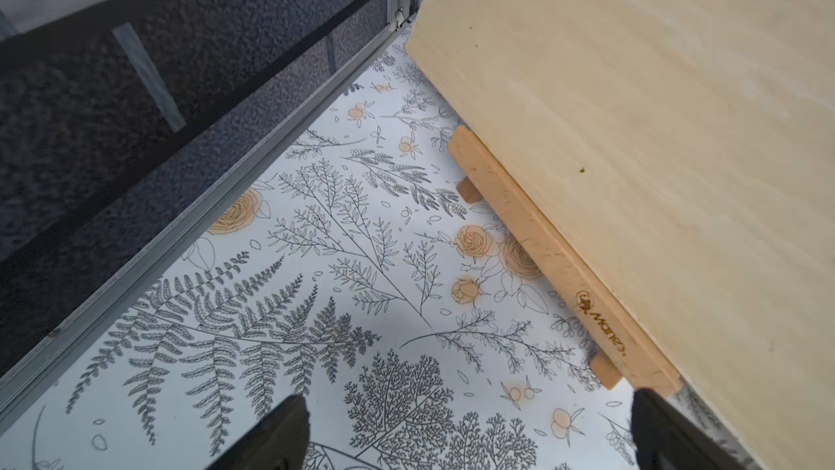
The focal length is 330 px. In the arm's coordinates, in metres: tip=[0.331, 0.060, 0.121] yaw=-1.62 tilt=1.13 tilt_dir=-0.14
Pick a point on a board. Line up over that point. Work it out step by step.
Board: pixel (688, 78)
Going straight down, the gripper lands at: (426, 444)
Gap right in the image ≈ 0.096 m
Gap up in the image ≈ 0.122 m
Image right, in the arm's axes = (cos(yaw), sin(yaw)) = (cos(-1.62), sin(-1.62)) = (-0.049, -0.999)
Image up, in the arm's axes = (-sin(yaw), cos(yaw)) = (0.999, -0.049)
Move = gap right × image right + gap up × image up = 0.096 × (-0.049, -0.999) + 0.122 × (0.999, -0.049) = (0.117, -0.102) m
Goal = tip + move = (0.331, 0.060) + (0.117, -0.102) = (0.448, -0.042) m
Distance to move = √(0.117² + (-0.102)²) = 0.155 m
Lined up already (within 0.02 m)? 0.155 ≥ 0.02, so no
